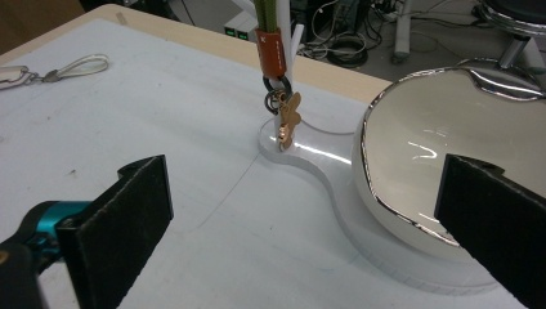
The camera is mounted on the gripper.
From the camera's point of view, is the gold key at [287, 121] more than 190 mm away? Answer yes or no.
Yes.
Give me the difference in range between the point at [32, 21] and the shiny white bowl at [437, 140], the first being farther.
About 1217 mm.
depth from camera for the orange tag at [271, 52]
About 197 mm.
